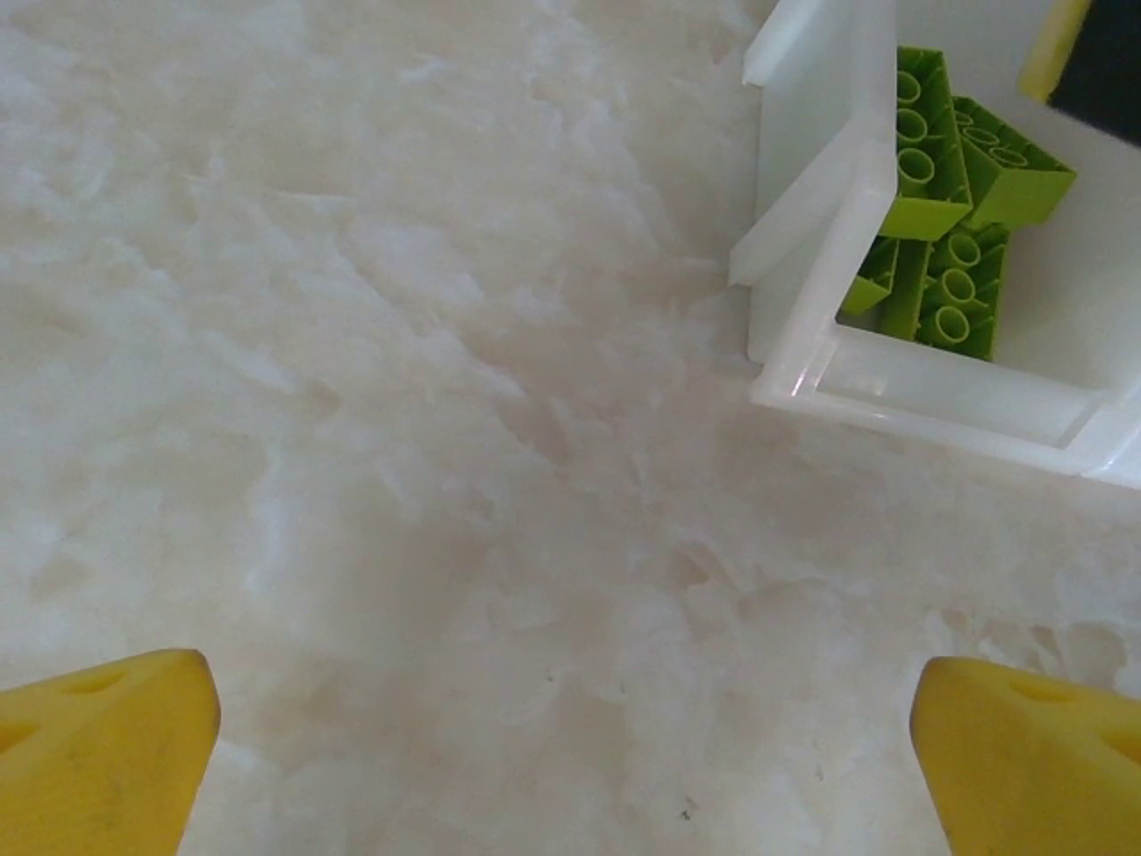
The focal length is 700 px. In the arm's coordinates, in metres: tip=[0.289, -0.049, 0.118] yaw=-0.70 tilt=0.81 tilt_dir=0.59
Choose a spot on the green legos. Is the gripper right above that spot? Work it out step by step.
Green legos: at (936, 197)
Where the gripper would land: (453, 673)
Gap right in the picture ≈ 0.140 m
Gap up in the picture ≈ 0.146 m
Picture right, in the arm's axes = (cos(yaw), sin(yaw)) = (cos(-0.70), sin(-0.70)) = (0.765, -0.644)
Picture up, in the arm's axes = (-sin(yaw), cos(yaw)) = (0.644, 0.765)
Move = gap right * picture right + gap up * picture up = 0.140 * (0.765, -0.644) + 0.146 * (0.644, 0.765) = (0.201, 0.022) m
New position = tip + move = (0.289, -0.049) + (0.201, 0.022) = (0.490, -0.027) m
Distance to move = sqrt(0.201^2 + 0.022^2) = 0.202 m
Lined up (within 0.02 m)? 0.202 >= 0.02, so no
